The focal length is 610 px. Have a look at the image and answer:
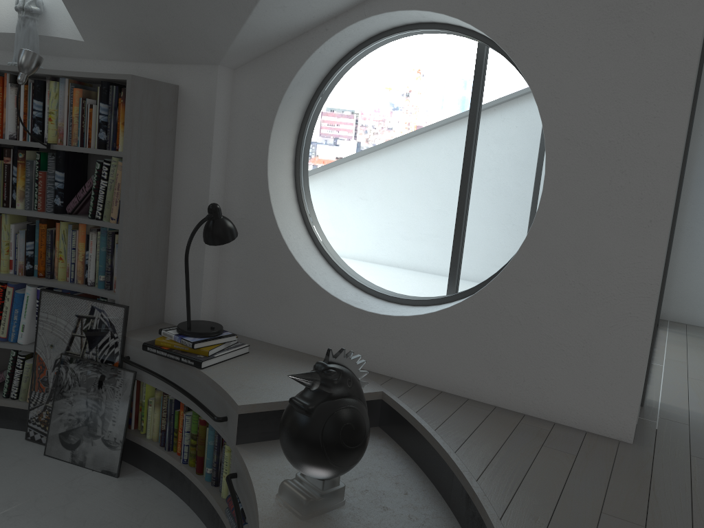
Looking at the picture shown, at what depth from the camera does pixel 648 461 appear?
7.79ft

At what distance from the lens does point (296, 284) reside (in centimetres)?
327

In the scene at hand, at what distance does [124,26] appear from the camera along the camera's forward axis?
3.23 metres

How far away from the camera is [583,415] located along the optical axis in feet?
8.57

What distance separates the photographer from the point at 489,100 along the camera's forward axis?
163 feet

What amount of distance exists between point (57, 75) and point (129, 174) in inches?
27.8

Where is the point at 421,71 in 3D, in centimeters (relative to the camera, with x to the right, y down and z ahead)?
(383, -963, 3376)

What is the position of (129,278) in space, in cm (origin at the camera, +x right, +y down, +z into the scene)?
(-120, 18, 329)

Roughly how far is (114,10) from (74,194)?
1.04 metres

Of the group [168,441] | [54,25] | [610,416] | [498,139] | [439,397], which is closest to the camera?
[610,416]

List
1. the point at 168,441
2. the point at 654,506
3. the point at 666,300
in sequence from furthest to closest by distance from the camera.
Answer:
1. the point at 666,300
2. the point at 168,441
3. the point at 654,506

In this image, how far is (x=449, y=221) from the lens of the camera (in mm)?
23065

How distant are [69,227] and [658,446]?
312 centimetres

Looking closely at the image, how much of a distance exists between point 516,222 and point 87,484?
37.8 metres

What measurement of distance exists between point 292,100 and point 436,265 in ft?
66.2

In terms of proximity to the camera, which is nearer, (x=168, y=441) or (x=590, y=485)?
(x=590, y=485)

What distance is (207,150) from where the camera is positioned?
10.9ft

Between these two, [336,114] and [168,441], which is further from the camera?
[336,114]

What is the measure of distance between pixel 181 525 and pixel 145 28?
247 centimetres

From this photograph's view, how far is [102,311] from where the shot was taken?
3252 mm

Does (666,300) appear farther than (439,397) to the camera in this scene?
Yes

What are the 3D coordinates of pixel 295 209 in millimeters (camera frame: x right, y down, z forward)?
(-325, -209, 3497)

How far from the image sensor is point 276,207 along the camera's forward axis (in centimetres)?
334
